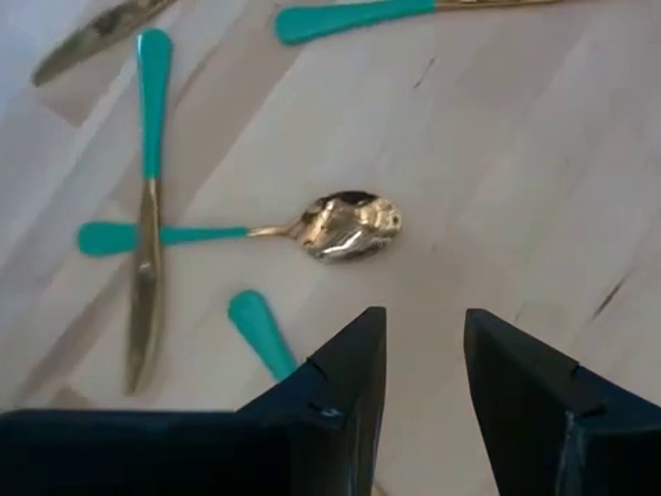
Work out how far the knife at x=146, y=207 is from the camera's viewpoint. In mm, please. Approx. 287 millimetres
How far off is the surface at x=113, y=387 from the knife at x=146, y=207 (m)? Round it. Approx. 0.11 metres
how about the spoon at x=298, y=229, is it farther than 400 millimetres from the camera Nope
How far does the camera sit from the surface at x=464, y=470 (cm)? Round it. Approx. 24 centimetres
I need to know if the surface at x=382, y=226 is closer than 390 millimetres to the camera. Yep
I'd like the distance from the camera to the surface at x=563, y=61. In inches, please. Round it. Approx. 10 inches
